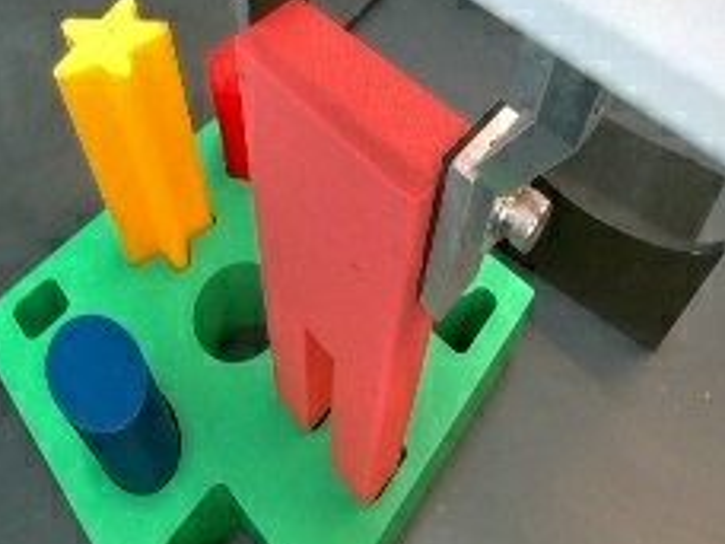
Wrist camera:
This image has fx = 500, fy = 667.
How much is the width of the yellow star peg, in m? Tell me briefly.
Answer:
0.052 m or so.
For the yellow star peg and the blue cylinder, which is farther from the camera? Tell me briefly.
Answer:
The yellow star peg is deeper.
